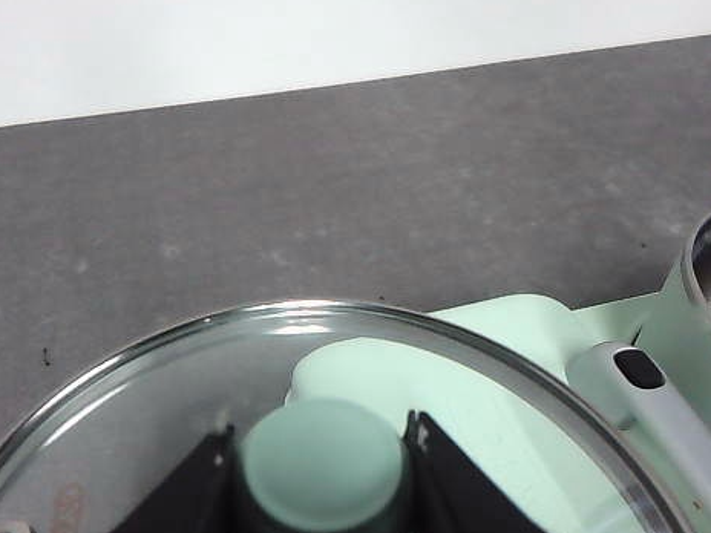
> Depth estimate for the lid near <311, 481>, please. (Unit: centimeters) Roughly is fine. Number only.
10
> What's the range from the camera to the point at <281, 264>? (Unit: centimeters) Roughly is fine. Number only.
53
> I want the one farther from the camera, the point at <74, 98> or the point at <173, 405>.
point at <74, 98>
